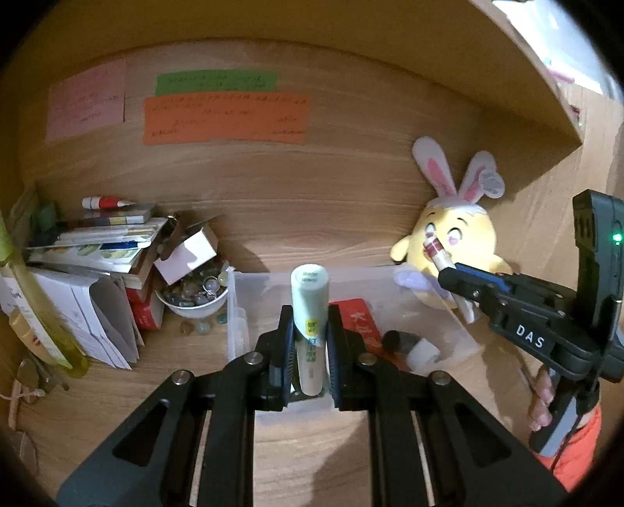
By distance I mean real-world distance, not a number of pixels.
How far off is the point at (317, 428) from the point at (319, 450)?
25 mm.

Nearer to camera: the point at (340, 297), or the point at (319, 450)?
The point at (319, 450).

how far away is the point at (325, 70) from the camera in this shot
236 mm.

I want to know how far the point at (317, 428) is from the camera.
196 mm.

Is the point at (348, 95) nearer to the camera than the point at (230, 251), or the other way round?
The point at (348, 95).

Say whether the point at (217, 282) is located less than 610 mm from the camera that shot this. (Y/N)
Y.

Measure how far the point at (340, 297) and the point at (230, 251) are from each other.
172 mm.

